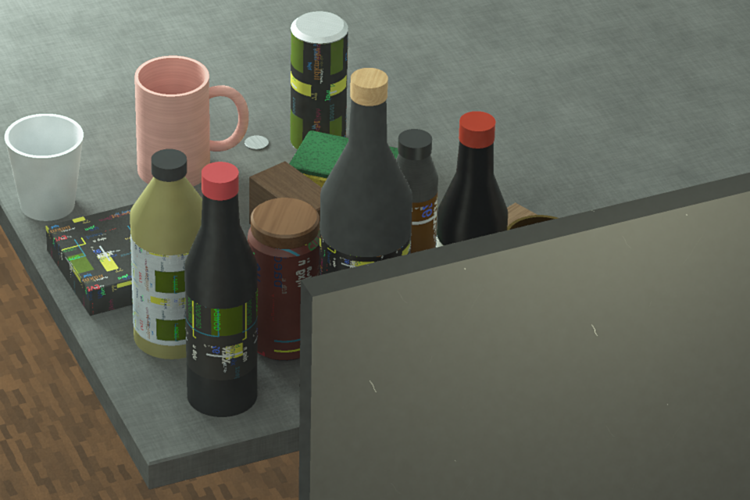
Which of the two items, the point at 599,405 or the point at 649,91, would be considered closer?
the point at 599,405

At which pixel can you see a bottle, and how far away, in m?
[162,255], 2.585 m

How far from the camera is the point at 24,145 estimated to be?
2.82m

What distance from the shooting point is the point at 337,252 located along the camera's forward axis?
2532 mm

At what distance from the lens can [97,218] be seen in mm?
2768

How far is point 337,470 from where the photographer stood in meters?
2.10

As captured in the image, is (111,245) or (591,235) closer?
(591,235)

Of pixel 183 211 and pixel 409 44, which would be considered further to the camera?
pixel 409 44

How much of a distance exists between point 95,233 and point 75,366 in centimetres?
128.4

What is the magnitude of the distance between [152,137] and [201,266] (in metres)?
0.34

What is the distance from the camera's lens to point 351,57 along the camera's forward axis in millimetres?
3045

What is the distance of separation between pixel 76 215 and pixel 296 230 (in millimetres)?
321

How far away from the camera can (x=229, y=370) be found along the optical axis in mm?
2561

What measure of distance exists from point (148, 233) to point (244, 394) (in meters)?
0.16

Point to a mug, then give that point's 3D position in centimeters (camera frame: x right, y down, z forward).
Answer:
(180,113), at (-17.8, -12.5, 280.6)

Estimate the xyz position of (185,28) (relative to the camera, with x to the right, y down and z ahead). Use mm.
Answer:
(-190, -222, 3082)

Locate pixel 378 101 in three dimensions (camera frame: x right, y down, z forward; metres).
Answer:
(0.003, -0.120, 2.464)

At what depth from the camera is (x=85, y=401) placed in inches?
155.77

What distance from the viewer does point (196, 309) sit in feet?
8.30
